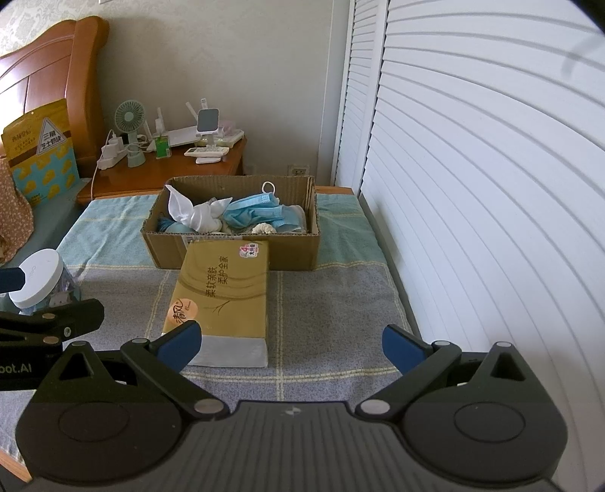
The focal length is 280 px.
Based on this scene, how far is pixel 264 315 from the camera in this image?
24.4cm

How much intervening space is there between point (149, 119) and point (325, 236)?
0.880 m

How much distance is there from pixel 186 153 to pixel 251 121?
29.7 cm

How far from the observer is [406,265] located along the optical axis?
1.172ft

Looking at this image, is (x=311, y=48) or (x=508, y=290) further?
(x=311, y=48)

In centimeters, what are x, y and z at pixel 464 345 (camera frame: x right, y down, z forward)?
(16.0, 8.0, 22.1)

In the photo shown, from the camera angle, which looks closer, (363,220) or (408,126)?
(408,126)

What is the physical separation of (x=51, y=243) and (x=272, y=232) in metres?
0.660

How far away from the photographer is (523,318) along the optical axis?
5.85 inches

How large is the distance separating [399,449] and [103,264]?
442mm

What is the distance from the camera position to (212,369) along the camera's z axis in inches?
10.17

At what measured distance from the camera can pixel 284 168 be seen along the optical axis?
1052 millimetres

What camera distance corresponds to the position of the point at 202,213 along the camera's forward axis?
33.9 cm

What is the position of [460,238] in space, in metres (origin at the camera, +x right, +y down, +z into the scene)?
(0.159, -0.020, 0.235)

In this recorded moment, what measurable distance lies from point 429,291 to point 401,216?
0.407ft

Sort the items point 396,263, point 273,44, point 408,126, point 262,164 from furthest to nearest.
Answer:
1. point 262,164
2. point 273,44
3. point 396,263
4. point 408,126

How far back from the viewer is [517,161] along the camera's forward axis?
15.0 centimetres

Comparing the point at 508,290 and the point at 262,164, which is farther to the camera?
the point at 262,164

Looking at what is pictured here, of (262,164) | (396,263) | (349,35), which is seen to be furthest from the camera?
(262,164)

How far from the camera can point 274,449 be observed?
0.134 ft

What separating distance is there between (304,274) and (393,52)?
37.4 cm

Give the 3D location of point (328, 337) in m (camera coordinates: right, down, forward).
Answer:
(0.037, 0.082, 0.289)

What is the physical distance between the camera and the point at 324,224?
43.7 centimetres
